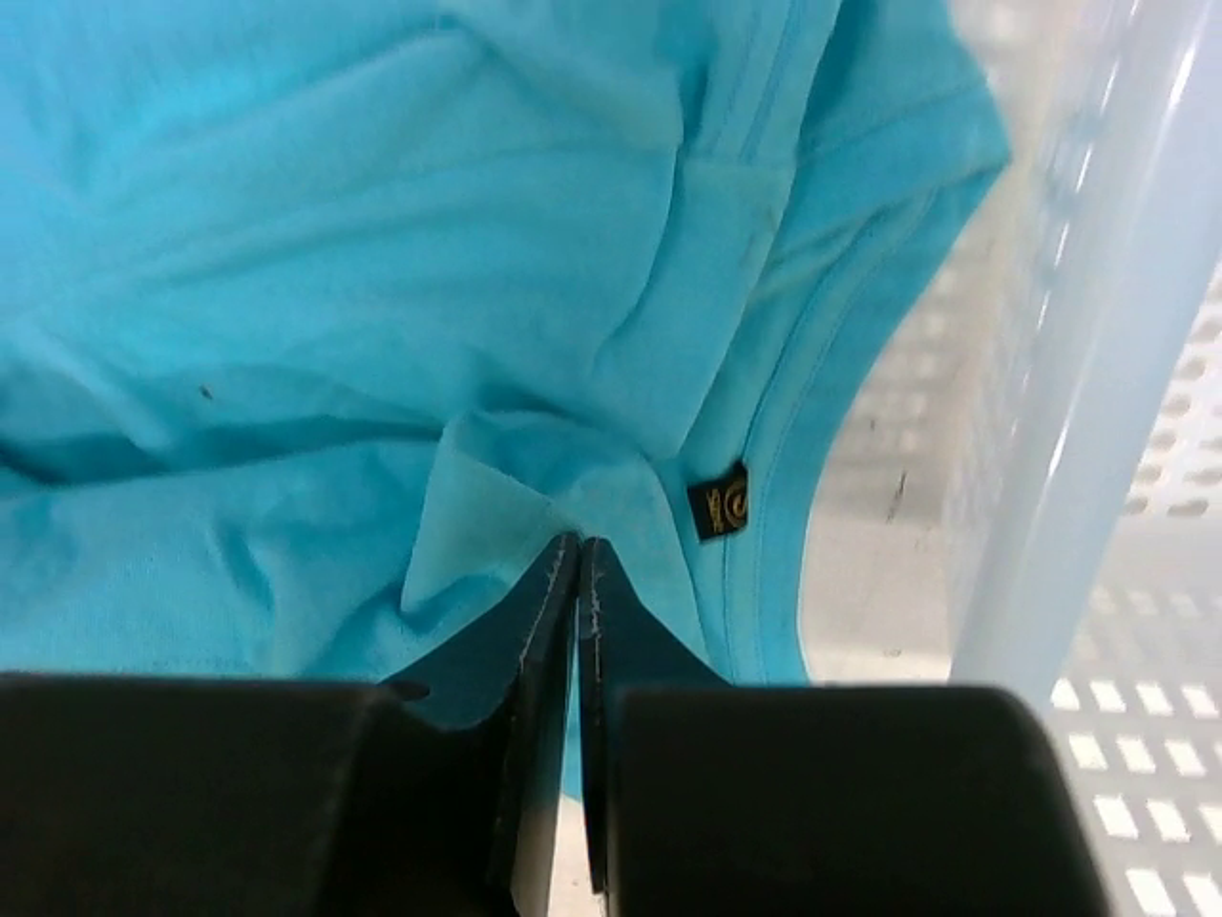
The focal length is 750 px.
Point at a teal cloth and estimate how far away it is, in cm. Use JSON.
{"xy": [392, 291], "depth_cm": 17.5}
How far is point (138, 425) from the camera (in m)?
0.197
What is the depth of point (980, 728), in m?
0.034
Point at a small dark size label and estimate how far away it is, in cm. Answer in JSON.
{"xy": [718, 501], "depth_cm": 19.4}
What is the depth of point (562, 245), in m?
0.168
